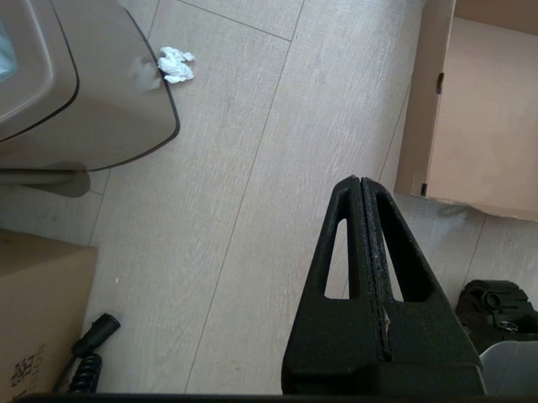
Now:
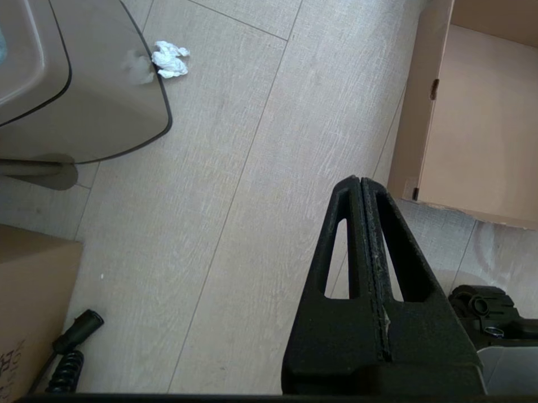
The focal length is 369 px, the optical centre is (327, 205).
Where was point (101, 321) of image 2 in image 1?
[117, 324]
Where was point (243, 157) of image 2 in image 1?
[251, 159]
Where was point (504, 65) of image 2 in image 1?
[510, 56]
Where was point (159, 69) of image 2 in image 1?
[166, 74]
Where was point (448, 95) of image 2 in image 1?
[455, 90]
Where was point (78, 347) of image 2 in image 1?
[96, 350]
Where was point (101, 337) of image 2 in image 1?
[118, 340]
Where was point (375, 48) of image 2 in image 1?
[379, 45]
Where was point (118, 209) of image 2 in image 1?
[130, 214]
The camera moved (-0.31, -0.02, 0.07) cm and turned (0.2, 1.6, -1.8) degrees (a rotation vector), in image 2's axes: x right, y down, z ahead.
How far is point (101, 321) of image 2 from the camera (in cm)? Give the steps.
Same point in image 1: (117, 324)
Lens distortion: small
Corrected for the turn = (117, 324) rotated by (-0.2, -1.6, 1.8) degrees = (99, 320)
Shift in x = 99 - 101 = -2 px, too small to triangulate
Estimated depth ~ 58.9 cm
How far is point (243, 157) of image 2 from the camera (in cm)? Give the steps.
Same point in image 1: (251, 159)
Lens distortion: small
Corrected for the turn = (251, 159) rotated by (-0.2, -1.6, 1.8) degrees = (242, 157)
Shift in x = 242 - 243 = -1 px, too small to triangulate
Estimated depth ~ 61.2 cm
